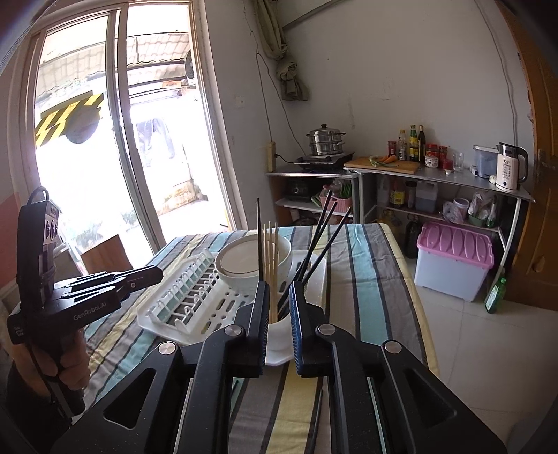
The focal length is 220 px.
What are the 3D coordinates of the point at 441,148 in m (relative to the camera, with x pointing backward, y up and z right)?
(-1.046, 0.578, 1.108)

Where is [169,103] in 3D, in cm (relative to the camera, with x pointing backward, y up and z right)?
(-253.3, 199.1, -164.2)

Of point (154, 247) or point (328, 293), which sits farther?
point (154, 247)

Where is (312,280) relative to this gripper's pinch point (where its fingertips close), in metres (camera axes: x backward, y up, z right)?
(-0.290, -0.056, 0.070)

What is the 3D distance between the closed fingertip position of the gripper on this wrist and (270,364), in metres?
0.20

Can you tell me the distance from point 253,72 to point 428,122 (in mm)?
1327

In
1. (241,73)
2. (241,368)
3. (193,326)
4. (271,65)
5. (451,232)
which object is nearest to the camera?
(241,368)

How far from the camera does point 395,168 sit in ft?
3.40

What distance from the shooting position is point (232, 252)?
45.2 centimetres

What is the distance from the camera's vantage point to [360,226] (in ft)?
1.98

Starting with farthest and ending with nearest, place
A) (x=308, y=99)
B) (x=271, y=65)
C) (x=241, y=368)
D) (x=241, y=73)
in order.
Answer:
(x=308, y=99)
(x=271, y=65)
(x=241, y=73)
(x=241, y=368)

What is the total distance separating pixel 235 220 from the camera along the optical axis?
65.64 inches

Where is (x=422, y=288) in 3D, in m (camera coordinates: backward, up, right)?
(-1.141, -0.356, 0.947)

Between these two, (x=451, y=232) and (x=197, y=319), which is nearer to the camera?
(x=197, y=319)

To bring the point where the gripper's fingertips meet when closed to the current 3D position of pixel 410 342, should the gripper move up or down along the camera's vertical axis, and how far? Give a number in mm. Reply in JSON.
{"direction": "down", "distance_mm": 129}

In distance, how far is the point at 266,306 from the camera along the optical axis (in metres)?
0.10

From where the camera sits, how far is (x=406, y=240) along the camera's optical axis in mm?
1441

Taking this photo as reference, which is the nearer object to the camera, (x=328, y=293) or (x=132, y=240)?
(x=328, y=293)

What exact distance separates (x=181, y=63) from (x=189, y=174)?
6.187 feet

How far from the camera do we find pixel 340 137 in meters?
1.38

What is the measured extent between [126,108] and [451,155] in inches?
82.41

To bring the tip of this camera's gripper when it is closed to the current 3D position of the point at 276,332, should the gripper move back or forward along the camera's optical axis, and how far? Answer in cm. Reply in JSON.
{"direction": "forward", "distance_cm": 14.3}

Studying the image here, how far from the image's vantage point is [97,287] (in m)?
0.13

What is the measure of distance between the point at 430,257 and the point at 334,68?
1551mm

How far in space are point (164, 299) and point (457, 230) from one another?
1.61 m

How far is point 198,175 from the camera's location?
334.4 cm

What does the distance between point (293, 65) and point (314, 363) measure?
78.52 inches
